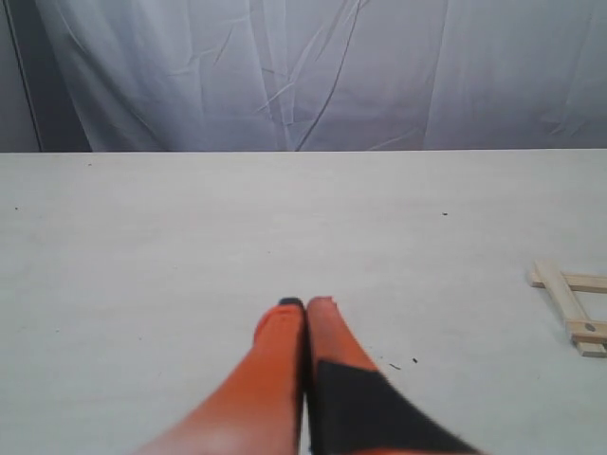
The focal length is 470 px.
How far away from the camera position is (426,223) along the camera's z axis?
20.98 inches

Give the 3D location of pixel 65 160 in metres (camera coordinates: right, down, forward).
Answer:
(-0.320, -0.062, 0.638)

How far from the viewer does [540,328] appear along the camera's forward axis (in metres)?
0.393

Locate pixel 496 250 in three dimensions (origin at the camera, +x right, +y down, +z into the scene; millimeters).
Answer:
(203, 46, 491)

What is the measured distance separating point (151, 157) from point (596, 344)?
55.5 cm

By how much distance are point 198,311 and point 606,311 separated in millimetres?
355

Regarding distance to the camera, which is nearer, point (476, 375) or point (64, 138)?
point (476, 375)

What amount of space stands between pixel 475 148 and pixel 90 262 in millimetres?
689

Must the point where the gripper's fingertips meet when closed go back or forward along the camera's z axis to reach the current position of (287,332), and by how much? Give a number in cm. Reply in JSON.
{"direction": "back", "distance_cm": 2.4}

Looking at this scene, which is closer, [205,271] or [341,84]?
[205,271]

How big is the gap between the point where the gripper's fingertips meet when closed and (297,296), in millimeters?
299

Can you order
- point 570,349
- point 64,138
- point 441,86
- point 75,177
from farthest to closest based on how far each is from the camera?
point 64,138 → point 441,86 → point 75,177 → point 570,349

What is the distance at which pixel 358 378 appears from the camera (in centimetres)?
8.0

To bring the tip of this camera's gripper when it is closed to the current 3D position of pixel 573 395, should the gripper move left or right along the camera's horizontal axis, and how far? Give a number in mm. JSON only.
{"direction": "right", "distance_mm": 192}

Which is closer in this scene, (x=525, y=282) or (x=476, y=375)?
(x=476, y=375)

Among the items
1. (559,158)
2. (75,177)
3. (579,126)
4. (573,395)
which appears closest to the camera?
(573,395)

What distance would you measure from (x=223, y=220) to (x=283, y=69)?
0.350 metres

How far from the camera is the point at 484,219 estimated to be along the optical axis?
54.5 cm

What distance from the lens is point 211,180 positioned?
604 mm

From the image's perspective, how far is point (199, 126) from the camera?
0.824 metres

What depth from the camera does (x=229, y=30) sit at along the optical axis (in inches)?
28.94

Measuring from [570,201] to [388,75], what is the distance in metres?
0.344

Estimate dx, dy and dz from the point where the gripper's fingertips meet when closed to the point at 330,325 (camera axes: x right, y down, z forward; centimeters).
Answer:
(0.4, -0.7, -2.0)

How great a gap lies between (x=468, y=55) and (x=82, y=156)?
0.615m

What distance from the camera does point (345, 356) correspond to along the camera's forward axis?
87mm

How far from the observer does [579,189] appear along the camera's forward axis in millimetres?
626

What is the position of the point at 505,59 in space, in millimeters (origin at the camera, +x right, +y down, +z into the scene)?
(336, -244, 781)
